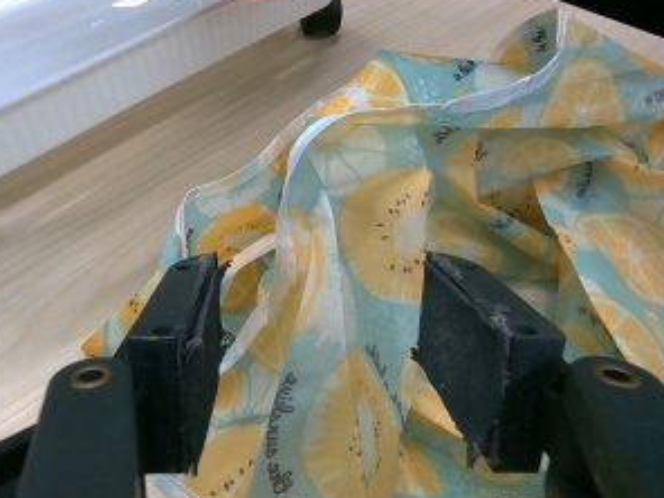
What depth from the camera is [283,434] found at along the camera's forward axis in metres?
0.123

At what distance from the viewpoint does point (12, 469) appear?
60mm

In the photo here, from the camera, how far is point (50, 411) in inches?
2.26

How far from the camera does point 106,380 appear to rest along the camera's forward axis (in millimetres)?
64

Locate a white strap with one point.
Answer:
[250,256]

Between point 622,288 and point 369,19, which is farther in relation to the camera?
point 369,19

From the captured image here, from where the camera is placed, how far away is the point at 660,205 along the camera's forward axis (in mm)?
217

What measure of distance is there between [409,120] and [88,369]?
0.131 m

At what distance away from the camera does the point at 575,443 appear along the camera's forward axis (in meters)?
0.068

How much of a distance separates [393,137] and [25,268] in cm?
20.3

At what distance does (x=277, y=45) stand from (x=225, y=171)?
153 mm

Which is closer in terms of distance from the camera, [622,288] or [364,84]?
[364,84]

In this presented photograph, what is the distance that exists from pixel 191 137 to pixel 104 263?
111 mm

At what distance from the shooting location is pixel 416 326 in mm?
172

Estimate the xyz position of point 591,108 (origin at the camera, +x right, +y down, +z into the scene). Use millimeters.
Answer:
(98, -53, 196)

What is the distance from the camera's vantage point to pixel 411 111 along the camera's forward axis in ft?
0.535

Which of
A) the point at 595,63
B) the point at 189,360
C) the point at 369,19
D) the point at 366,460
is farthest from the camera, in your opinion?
the point at 369,19

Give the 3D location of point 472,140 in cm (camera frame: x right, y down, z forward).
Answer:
(5.7, -4.5, 20.9)
